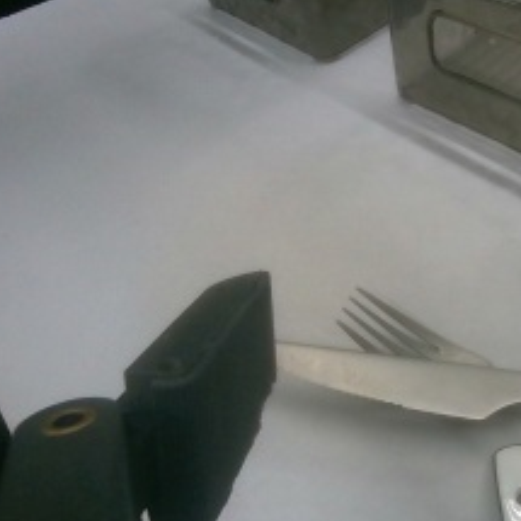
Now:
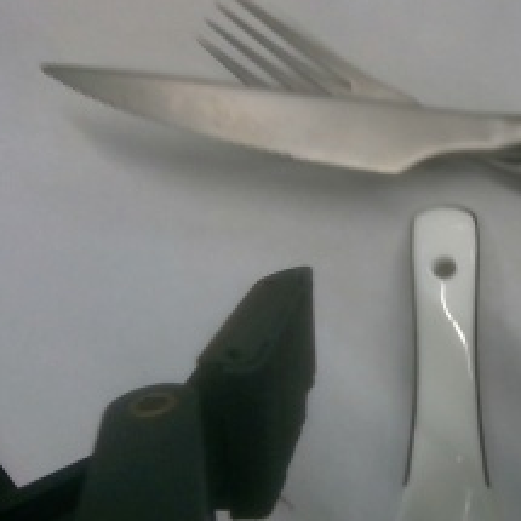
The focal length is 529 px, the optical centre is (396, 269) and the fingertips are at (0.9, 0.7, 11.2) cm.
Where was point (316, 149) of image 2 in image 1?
[420, 401]
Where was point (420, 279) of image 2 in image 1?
[506, 508]
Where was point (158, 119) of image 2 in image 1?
[302, 378]
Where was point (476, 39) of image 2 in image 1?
out of view
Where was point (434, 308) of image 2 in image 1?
out of view
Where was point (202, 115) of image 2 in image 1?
[336, 374]
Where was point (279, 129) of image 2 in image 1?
[393, 386]
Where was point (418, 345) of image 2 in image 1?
out of view
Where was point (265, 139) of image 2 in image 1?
[383, 393]
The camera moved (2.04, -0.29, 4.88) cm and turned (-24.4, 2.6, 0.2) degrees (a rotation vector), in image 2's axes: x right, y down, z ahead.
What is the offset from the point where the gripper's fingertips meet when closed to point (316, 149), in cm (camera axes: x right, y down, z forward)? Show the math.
Same point in image 1: (420, 401)
Lens distortion: small
Without the rotation = (420, 401) rotated by (24.4, -2.6, -0.2) degrees = (396, 172)
Disparity in x = 396 - 316 = 80 px
Pixels from centre = 396 - 396 = 0 px
Depth = (focal length · move right - pixels from centre · move ahead) / disparity = (529 · 2.04 - 0 · 4.88) / 80 = (1079.16 - 0) / 80 = 1079.16 / 80 = 13.5 cm
Right of the camera = (x - centre x) · depth / focal length = (316 - 396) · 13.5 / 529 = -2.0 cm
Down from the camera = (y - centre y) · depth / focal length = (149 - 269) · 13.5 / 529 = -3.1 cm
Offset = (right, down, depth) - fingertips = (-2.0, -3.1, 13.5) - (0.9, 0.7, 11.2) = (-2.9, -3.8, 2.3) cm
Is that point where the fingertips would close? no
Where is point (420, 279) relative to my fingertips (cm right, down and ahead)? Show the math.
Same point in image 1: (506, 508)
Lens distortion: small
Without the rotation = (506, 508) rotated by (24.4, -2.6, -0.2) degrees = (473, 267)
Disparity in x = 473 - 420 = 53 px
Pixels from centre = 473 - 396 = 77 px
Depth = (focal length · move right - pixels from centre · move ahead) / disparity = (529 · 2.04 - 77 · 4.88) / 53 = (1079.16 - 375.76) / 53 = 703.4 / 53 = 13.3 cm
Right of the camera = (x - centre x) · depth / focal length = (420 - 396) · 13.3 / 529 = 0.6 cm
Down from the camera = (y - centre y) · depth / focal length = (279 - 269) · 13.3 / 529 = 0.3 cm
Offset = (right, down, depth) - fingertips = (0.6, 0.3, 13.3) - (0.9, 0.7, 11.2) = (-0.3, -0.4, 2.1) cm
Is that point where the fingertips would close? no
